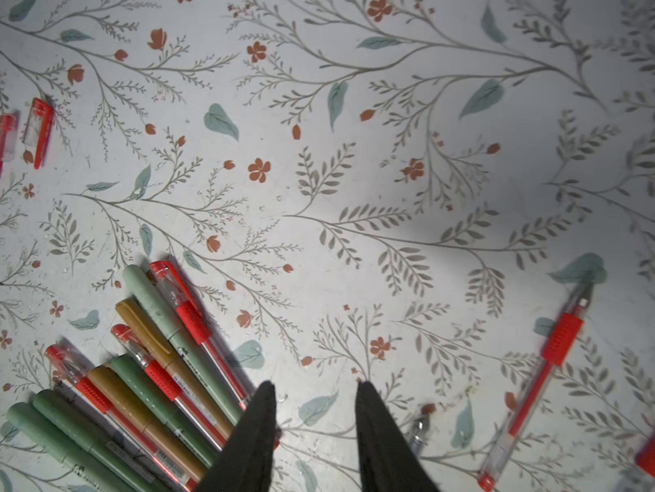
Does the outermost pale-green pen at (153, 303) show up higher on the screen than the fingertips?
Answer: Yes.
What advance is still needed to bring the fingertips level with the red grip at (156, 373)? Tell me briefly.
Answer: 7.2 cm.
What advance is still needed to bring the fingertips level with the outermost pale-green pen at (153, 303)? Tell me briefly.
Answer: 9.4 cm.
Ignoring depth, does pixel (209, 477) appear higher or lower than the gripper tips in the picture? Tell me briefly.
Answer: In the picture, pixel (209, 477) appears lower than the gripper tips.
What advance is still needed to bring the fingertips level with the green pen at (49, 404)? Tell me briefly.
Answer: 6.9 cm.
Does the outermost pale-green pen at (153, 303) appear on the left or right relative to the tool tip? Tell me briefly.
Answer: Left, that's it.
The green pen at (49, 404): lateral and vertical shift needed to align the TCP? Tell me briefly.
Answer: Roughly 20.3 cm to the left and 10.6 cm down.
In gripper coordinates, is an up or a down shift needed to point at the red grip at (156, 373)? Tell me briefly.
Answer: You'd move down.
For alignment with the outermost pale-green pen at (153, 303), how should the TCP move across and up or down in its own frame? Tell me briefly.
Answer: Shift 12.0 cm to the left and 3.6 cm down.
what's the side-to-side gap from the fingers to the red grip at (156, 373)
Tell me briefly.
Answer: For the red grip at (156, 373): 11.6 cm to the left.
